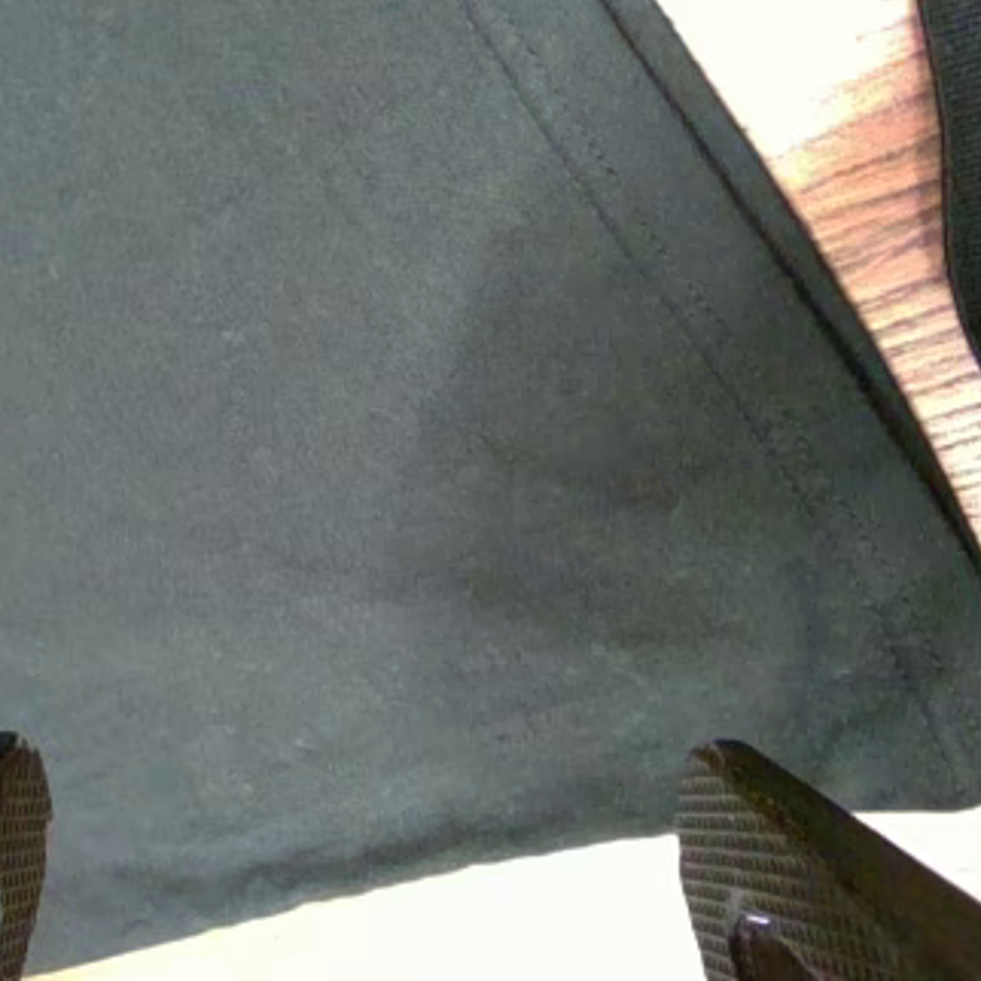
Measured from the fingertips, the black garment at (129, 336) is 5.4 inches away.
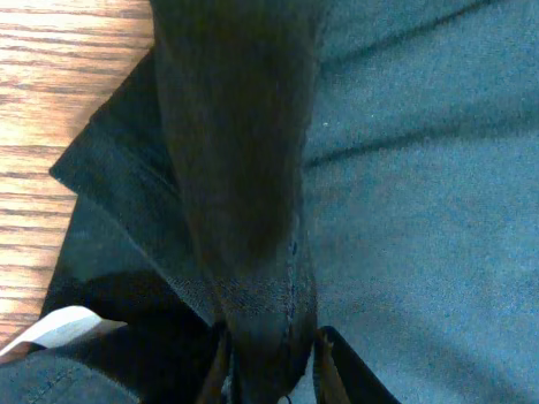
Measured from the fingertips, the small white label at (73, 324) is 3.1 inches away.
